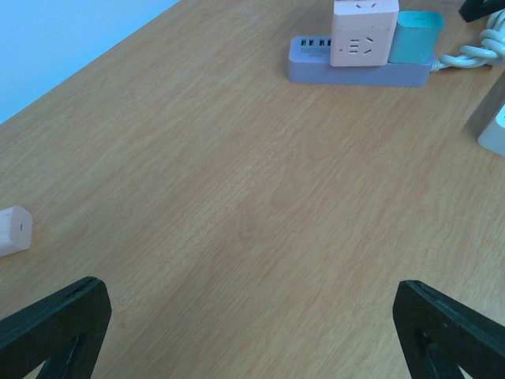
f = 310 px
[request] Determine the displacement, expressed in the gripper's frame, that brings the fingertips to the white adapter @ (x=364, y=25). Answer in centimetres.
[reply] You'd move 10.5 centimetres to the right, 8.3 centimetres up and 26.4 centimetres forward.
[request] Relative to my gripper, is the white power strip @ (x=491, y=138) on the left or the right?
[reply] Pretty sure it's right.
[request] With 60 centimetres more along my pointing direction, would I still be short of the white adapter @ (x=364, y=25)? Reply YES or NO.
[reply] NO
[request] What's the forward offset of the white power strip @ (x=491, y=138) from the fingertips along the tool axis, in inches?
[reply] 8.4 inches ahead.
